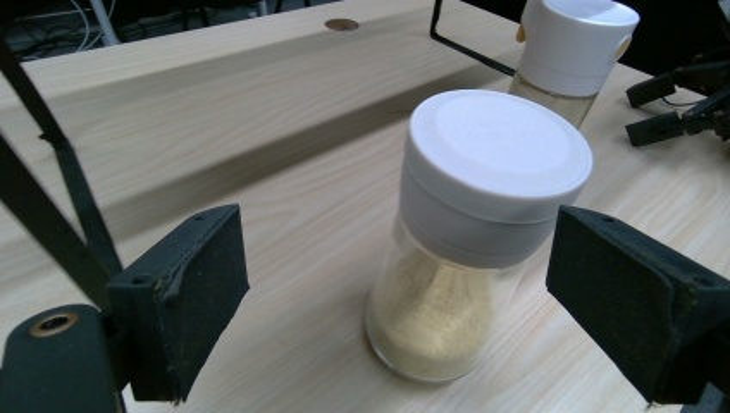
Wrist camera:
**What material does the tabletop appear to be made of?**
The tabletop appears to be made of light-coloured wood or a wood-effect laminate.

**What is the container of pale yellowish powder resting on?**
The container of powder is resting on the table.

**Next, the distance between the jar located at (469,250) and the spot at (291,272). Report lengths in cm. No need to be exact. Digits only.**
13

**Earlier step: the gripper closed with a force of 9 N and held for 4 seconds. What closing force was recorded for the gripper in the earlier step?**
The recorded closing force was 9 N.

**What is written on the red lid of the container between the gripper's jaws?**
The lid of that container is white rather than red, and no writing is visible on it.

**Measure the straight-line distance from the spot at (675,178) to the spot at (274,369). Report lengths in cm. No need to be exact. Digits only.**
37

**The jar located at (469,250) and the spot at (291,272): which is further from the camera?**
spot at (291,272)

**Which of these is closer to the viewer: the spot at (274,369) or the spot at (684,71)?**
spot at (274,369)

